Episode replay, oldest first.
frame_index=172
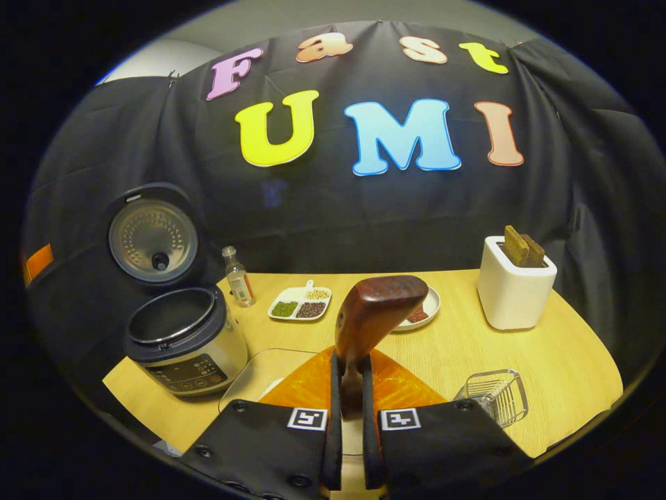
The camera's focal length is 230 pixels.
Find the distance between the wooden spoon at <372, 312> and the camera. About 2.9 in.
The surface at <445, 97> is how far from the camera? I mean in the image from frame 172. About 22.4 in.
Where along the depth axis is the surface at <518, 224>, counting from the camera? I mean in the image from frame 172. About 25.9 in.
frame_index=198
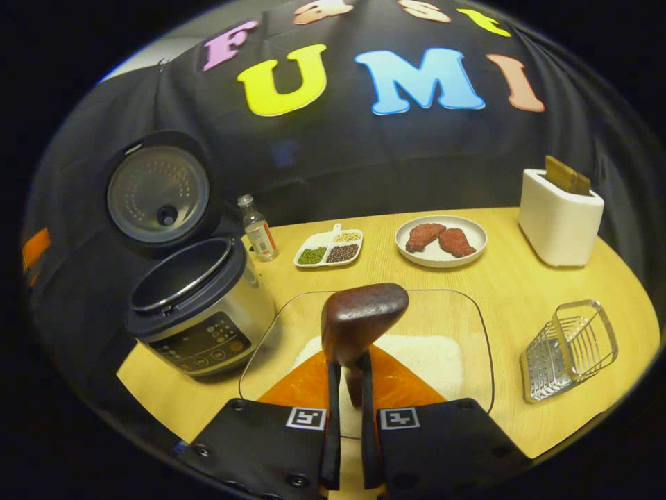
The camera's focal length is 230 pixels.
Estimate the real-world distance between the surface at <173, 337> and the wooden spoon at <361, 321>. About 9.7 in.
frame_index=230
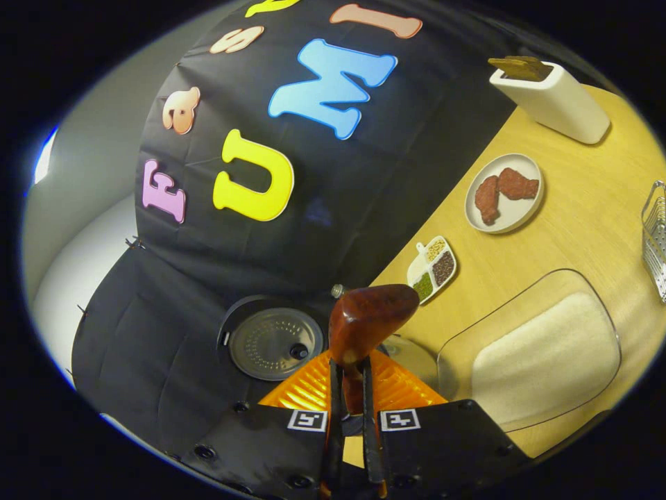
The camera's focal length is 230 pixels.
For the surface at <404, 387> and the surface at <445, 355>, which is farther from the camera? The surface at <445, 355>.
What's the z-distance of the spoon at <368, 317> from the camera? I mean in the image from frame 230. About 3.0 in.
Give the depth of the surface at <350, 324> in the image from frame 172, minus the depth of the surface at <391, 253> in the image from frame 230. -29.2 in.
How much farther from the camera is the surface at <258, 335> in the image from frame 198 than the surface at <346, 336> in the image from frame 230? 7.9 in.
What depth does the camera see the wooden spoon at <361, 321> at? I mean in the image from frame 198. About 2.8 in.
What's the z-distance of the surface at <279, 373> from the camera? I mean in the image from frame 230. About 16.2 in.
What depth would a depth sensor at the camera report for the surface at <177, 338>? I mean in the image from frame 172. About 9.4 in.
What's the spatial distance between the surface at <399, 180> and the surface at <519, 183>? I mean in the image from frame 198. About 18.6 in.
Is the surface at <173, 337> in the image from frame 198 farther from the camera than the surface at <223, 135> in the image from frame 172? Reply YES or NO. NO.
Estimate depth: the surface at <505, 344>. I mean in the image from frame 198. About 8.2 in.
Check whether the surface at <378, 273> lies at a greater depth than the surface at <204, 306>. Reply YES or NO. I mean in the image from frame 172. YES.
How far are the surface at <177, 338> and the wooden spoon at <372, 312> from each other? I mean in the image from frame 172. About 12.4 in.
